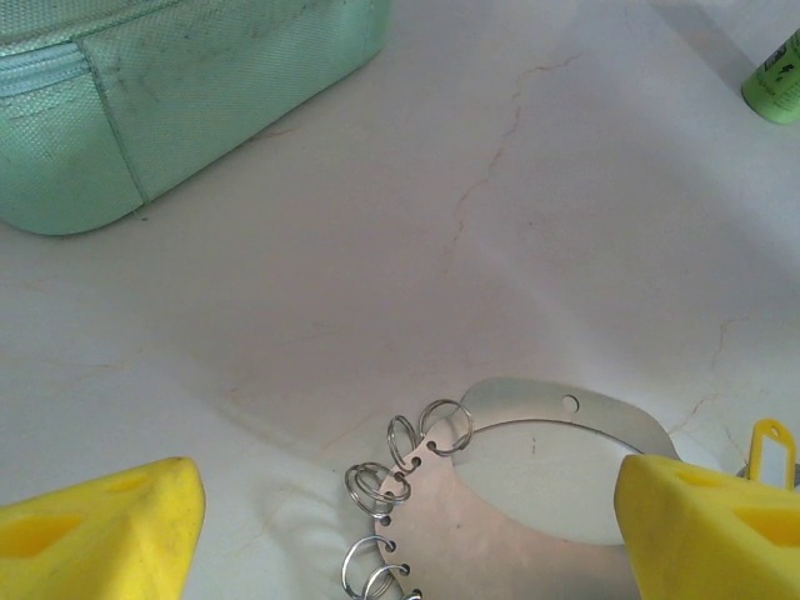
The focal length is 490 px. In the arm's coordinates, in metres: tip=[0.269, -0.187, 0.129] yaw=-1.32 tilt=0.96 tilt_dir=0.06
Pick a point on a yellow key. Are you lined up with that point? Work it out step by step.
Yellow key: pixel (769, 446)
Going straight down, the gripper lands at: (334, 521)
Gap right in the picture ≈ 0.223 m
Gap up in the picture ≈ 0.037 m
Picture right, in the arm's axes = (cos(yaw), sin(yaw)) = (cos(-1.32), sin(-1.32)) = (0.248, -0.969)
Picture up, in the arm's axes = (-sin(yaw), cos(yaw)) = (0.969, 0.248)
Move = gap right × picture right + gap up × picture up = 0.223 × (0.248, -0.969) + 0.037 × (0.969, 0.248) = (0.091, -0.207) m
Target = tip + move = (0.269, -0.187) + (0.091, -0.207) = (0.360, -0.394) m
Length of the move = √(0.091² + (-0.207)²) = 0.226 m
Lined up (within 0.02 m)? 0.226 ≥ 0.02, so no
